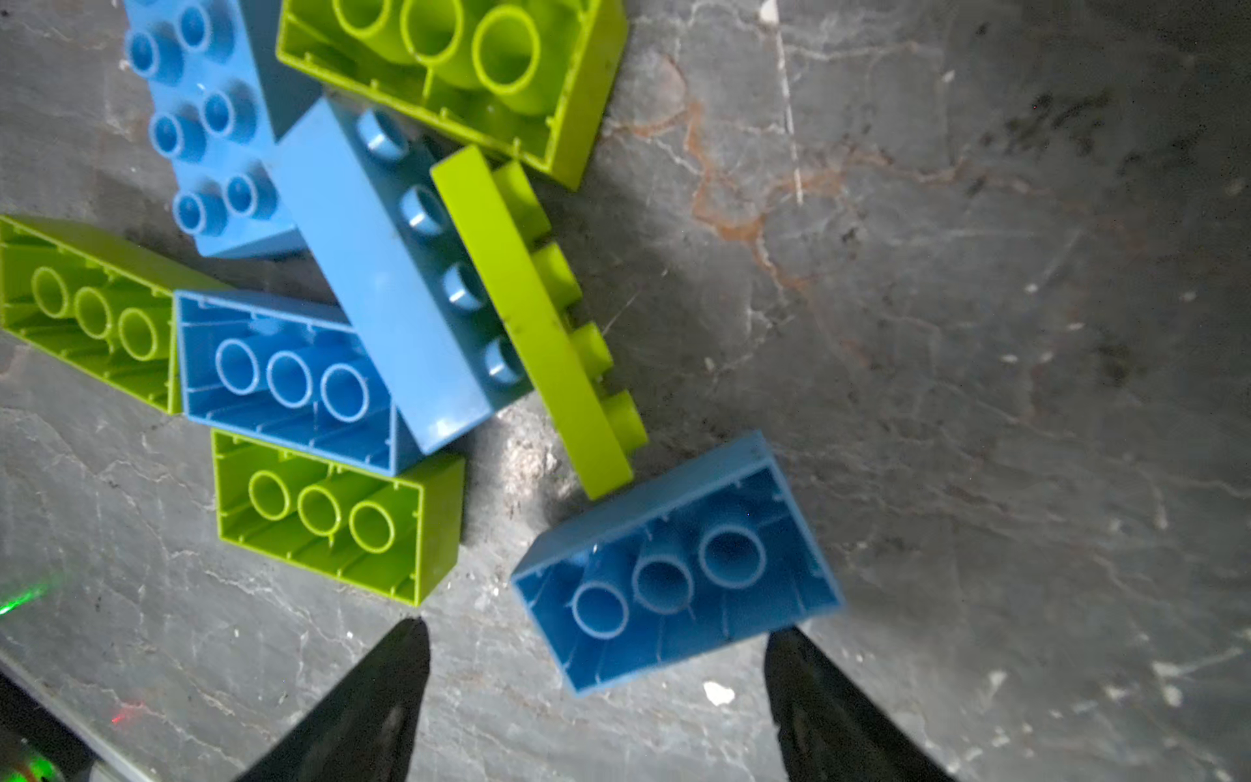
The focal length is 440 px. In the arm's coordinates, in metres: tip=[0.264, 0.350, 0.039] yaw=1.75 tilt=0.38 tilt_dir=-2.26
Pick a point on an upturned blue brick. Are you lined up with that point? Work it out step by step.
Upturned blue brick: pixel (676, 562)
Going straight down, the gripper lands at: (600, 630)
Gap right in the picture ≈ 0.016 m
Gap up in the picture ≈ 0.017 m
Picture right, in the arm's axes = (cos(yaw), sin(yaw)) = (cos(1.75), sin(1.75)) = (-0.178, 0.984)
Picture up, in the arm's axes = (-sin(yaw), cos(yaw)) = (-0.984, -0.178)
Move = gap right · picture right + gap up · picture up = 0.016 · (-0.178, 0.984) + 0.017 · (-0.984, -0.178) = (-0.020, 0.013) m
Target = tip + move = (0.264, 0.350) + (-0.020, 0.013) = (0.244, 0.363) m
Distance to move = √((-0.020)² + 0.013²) = 0.024 m
Lined up (within 0.02 m)? 0.024 ≥ 0.02, so no
